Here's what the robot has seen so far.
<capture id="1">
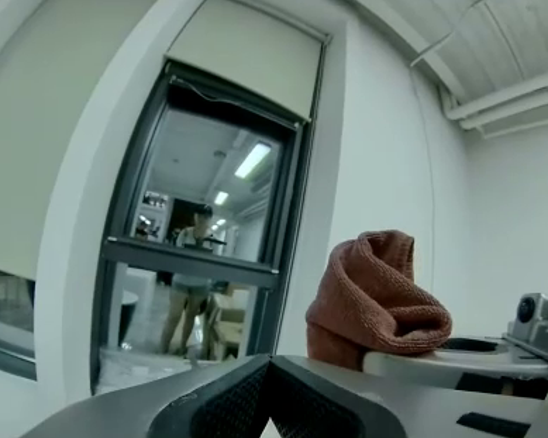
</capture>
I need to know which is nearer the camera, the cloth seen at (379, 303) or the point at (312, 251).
the cloth seen at (379, 303)
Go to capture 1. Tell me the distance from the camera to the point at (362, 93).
94.1 centimetres
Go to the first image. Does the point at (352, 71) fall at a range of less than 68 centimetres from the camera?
no
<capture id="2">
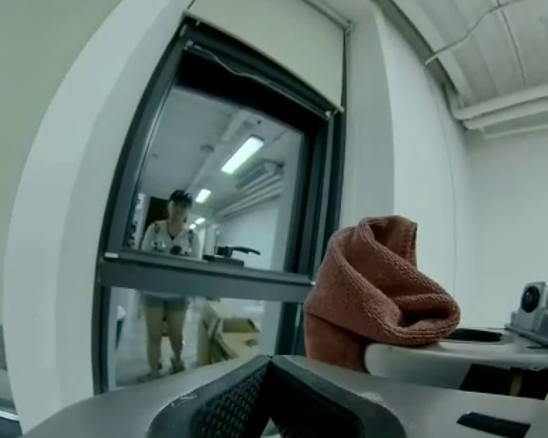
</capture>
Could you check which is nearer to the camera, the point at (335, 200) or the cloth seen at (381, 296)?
the cloth seen at (381, 296)
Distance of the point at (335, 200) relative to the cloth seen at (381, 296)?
79.1 centimetres
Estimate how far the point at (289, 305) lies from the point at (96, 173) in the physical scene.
85.1 centimetres
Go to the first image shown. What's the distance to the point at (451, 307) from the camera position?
106.5 centimetres
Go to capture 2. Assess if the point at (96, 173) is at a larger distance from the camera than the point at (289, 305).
no
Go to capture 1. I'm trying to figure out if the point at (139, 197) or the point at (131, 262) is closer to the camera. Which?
the point at (131, 262)
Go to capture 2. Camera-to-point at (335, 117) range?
94.5 centimetres
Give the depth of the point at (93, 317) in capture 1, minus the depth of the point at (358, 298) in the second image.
50.0 centimetres
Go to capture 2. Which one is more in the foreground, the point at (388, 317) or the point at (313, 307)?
the point at (388, 317)
